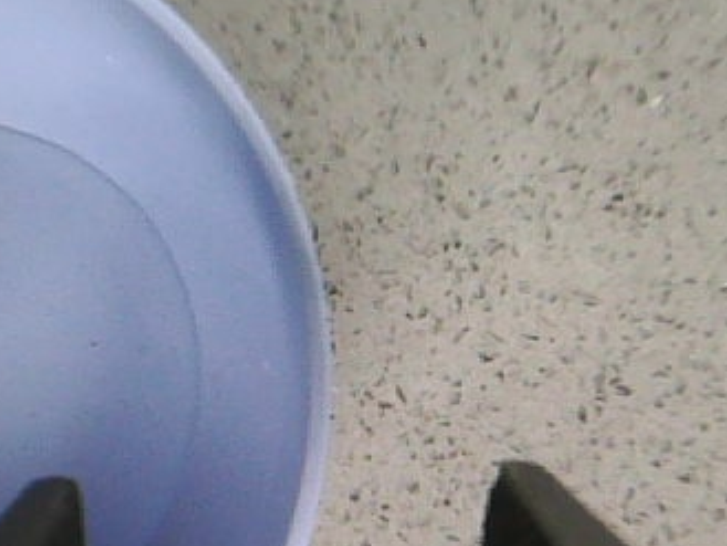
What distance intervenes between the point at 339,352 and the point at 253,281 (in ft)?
0.138

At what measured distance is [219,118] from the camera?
179 mm

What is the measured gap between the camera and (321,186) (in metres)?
0.232

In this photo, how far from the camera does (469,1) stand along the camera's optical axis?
24.0cm

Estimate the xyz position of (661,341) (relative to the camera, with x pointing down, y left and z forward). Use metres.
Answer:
(0.014, -0.063, 0.234)

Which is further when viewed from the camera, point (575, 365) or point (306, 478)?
point (575, 365)

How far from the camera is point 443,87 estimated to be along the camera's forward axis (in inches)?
9.32

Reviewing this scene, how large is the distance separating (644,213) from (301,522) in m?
0.110

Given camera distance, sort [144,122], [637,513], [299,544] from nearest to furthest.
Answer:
1. [299,544]
2. [144,122]
3. [637,513]

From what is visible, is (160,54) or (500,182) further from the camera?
(500,182)

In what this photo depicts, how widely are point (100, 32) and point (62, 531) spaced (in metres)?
0.104

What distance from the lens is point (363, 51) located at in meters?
0.236

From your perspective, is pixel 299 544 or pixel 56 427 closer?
pixel 299 544

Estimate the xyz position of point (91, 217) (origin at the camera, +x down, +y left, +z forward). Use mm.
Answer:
(-11, 54, 213)

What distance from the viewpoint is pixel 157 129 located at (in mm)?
194

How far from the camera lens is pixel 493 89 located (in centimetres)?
23.8

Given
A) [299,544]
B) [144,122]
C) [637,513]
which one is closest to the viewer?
[299,544]

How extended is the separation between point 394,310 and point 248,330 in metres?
0.044

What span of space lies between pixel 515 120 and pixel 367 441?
7.6 centimetres

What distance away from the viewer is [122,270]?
21.2 centimetres

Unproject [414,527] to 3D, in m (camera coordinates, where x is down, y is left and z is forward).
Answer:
(0.052, -0.010, 0.225)

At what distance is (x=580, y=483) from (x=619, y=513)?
10mm

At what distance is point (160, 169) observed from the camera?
0.661ft
